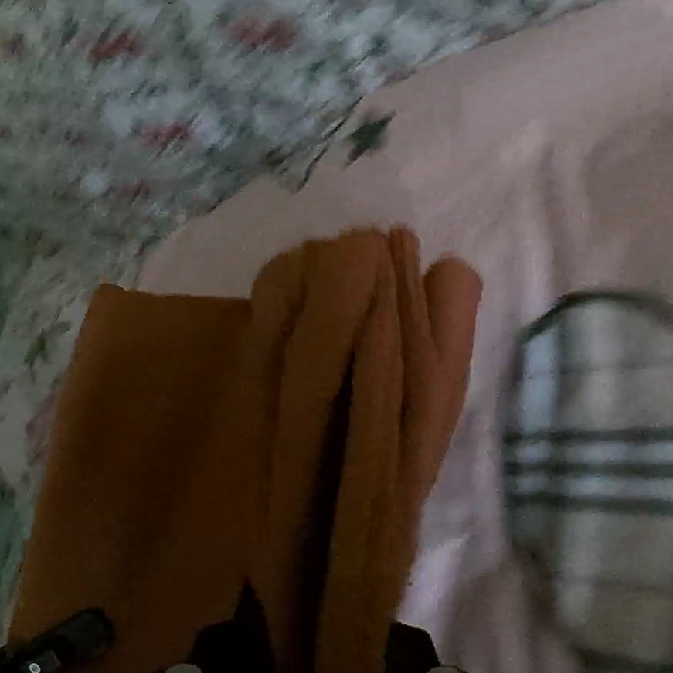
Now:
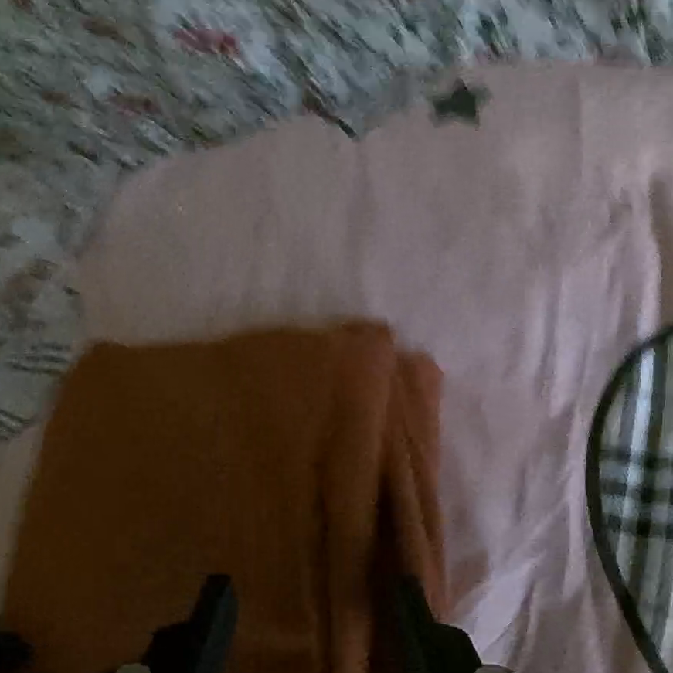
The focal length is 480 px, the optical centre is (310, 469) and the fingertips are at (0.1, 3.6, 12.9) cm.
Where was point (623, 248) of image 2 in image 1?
[511, 235]
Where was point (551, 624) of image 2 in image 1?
[470, 602]
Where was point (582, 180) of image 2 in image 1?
[468, 179]
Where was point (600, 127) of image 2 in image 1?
[484, 116]
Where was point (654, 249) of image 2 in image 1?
[540, 226]
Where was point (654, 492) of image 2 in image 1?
[555, 465]
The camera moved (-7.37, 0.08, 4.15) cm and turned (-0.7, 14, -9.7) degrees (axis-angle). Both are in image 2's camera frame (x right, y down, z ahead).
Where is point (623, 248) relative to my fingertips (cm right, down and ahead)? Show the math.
Same point in image 1: (511, 235)
Lens distortion: too large to triangulate
Estimated depth ~ 15.3 cm
Right of the camera ~ 13.1 cm
Down from the camera ~ -9.2 cm
From the fingertips = (right, down, depth) - fingertips = (13.1, -9.2, 15.3) - (0.1, 3.6, 12.9) = (13.0, -12.8, 2.4) cm
Between the fingers? no
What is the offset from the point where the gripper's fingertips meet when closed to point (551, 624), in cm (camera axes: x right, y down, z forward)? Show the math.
Same point in image 1: (470, 602)
Lens distortion: too large to triangulate
Estimated depth ~ 14.4 cm
Right of the camera ~ 8.3 cm
Down from the camera ~ 5.4 cm
From the fingertips = (right, down, depth) - fingertips = (8.3, 5.4, 14.4) - (0.1, 3.6, 12.9) = (8.2, 1.8, 1.5) cm
Between the fingers? no
